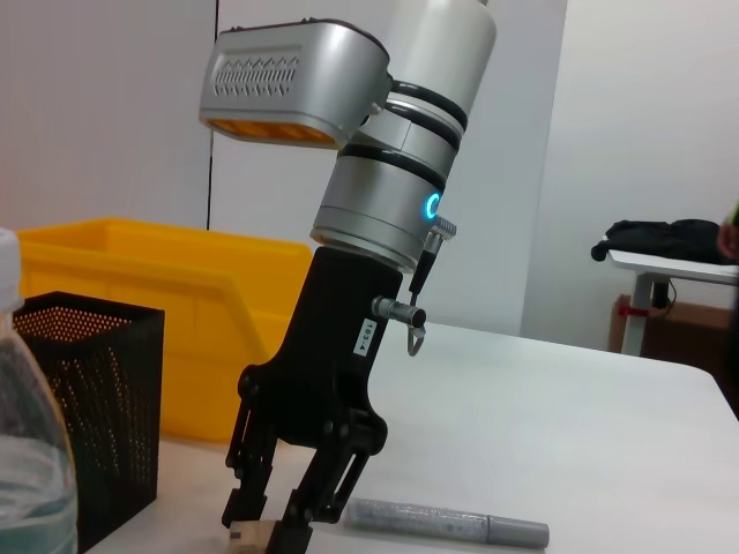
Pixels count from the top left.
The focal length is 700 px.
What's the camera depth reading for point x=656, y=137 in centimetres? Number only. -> 241.9
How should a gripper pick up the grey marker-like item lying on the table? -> Close the fingers gently across its narrow width, near the middle, and lift it straight up.
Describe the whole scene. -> A silver and black robot arm reaches down to a white table, with its gripper around a small pale object and a grey marker-like item lying nearby. A yellow bin, a black mesh holder and a clear bottle are on the left. In the background are pale walls and another table with something black on it.
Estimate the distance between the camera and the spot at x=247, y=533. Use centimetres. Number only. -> 32.5
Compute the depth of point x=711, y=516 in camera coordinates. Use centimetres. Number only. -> 43.0
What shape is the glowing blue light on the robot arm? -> A ring.
